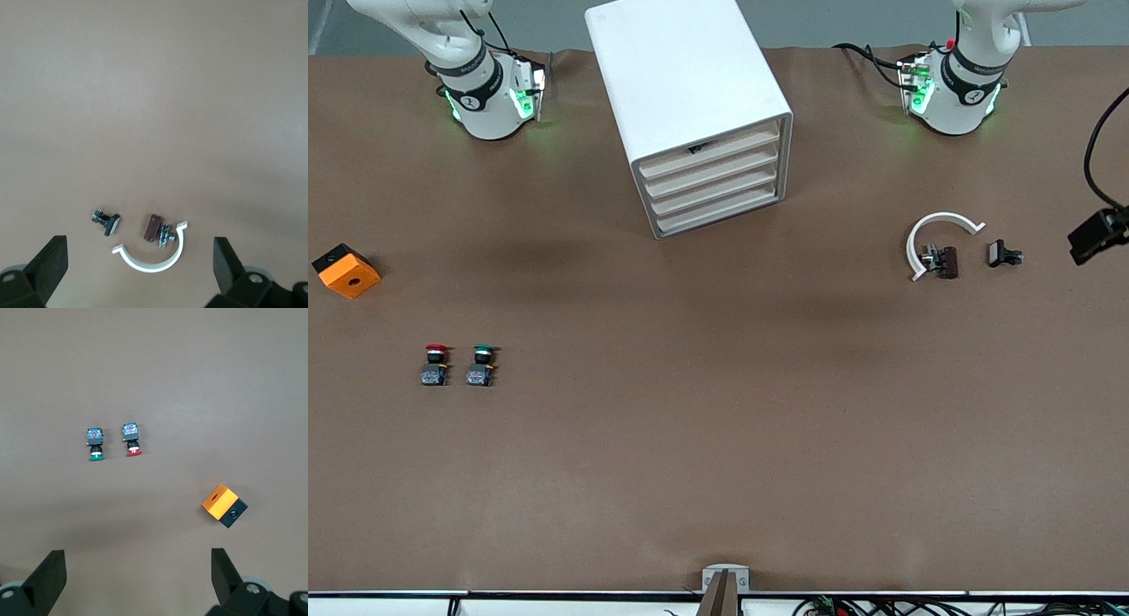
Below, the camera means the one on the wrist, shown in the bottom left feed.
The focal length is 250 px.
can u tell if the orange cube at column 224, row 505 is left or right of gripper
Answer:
Right.
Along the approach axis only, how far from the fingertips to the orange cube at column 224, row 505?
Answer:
15.8 inches.
